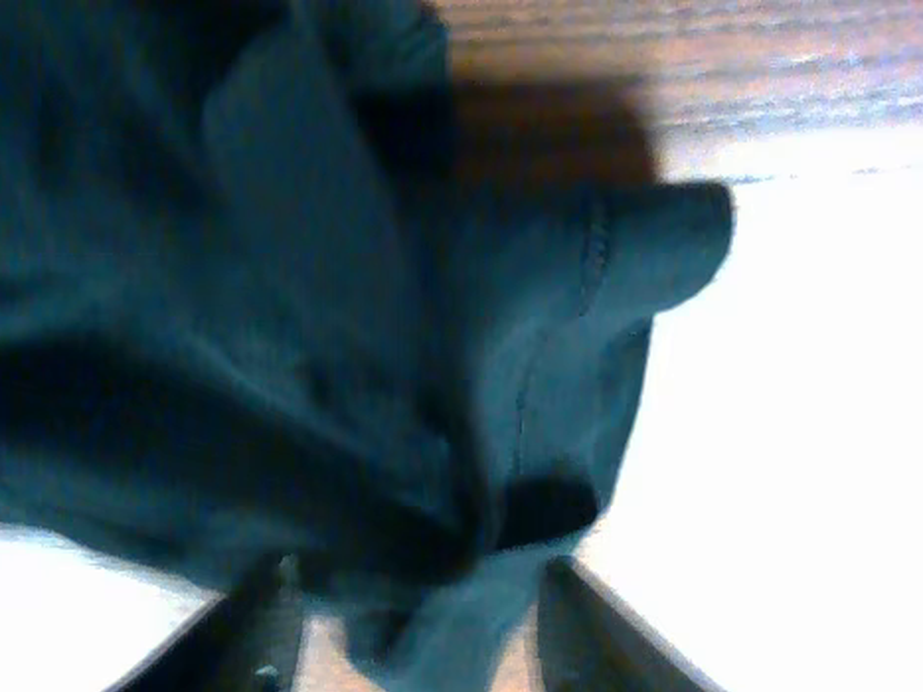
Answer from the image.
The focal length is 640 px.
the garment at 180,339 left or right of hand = left
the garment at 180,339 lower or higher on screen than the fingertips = higher
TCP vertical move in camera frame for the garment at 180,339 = up
